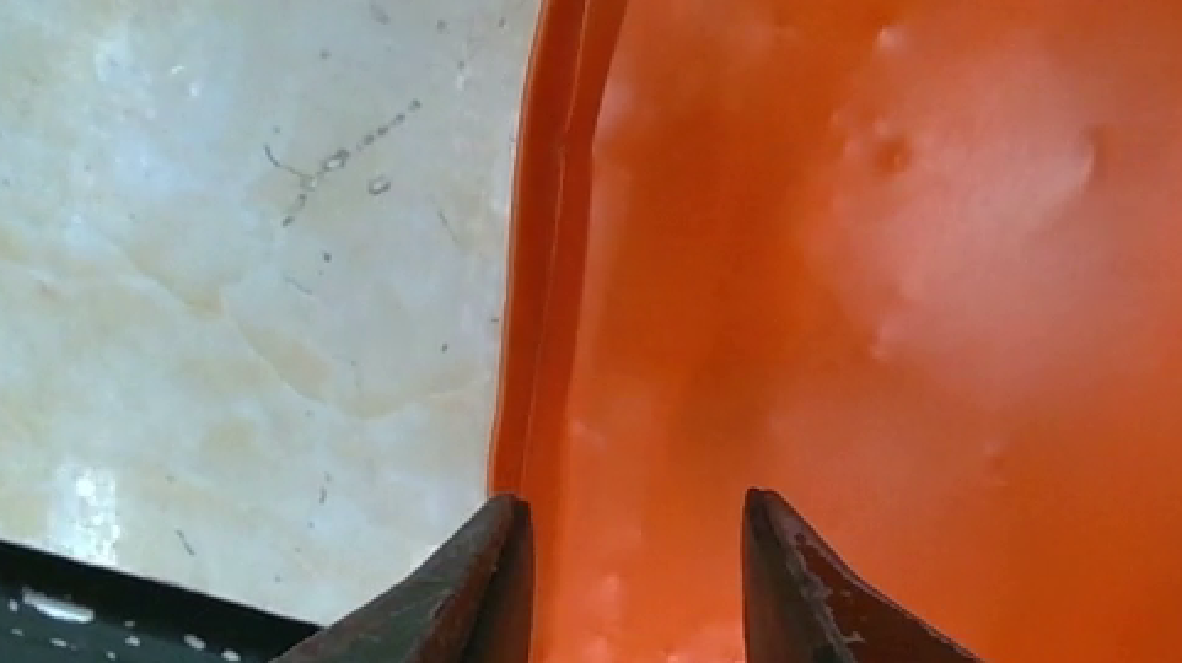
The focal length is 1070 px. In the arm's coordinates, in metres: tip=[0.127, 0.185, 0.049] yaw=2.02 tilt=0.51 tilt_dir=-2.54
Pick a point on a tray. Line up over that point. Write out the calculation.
Tray: pixel (1111, 197)
Going straight down, the gripper lands at: (661, 401)
Offset right in the image ≈ 0.071 m
Offset up in the image ≈ 0.038 m
Image right, in the arm's axes = (cos(yaw), sin(yaw)) = (cos(2.02), sin(2.02)) = (-0.434, 0.901)
Image up, in the arm's axes = (-sin(yaw), cos(yaw)) = (-0.901, -0.434)
Move = offset right × image right + offset up × image up = 0.071 × (-0.434, 0.901) + 0.038 × (-0.901, -0.434) = (-0.065, 0.047) m
Target = tip + move = (0.127, 0.185) + (-0.065, 0.047) = (0.062, 0.232) m
Distance to move = √((-0.065)² + 0.047²) = 0.080 m
Already lined up (within 0.02 m)? 0.080 ≥ 0.02, so no
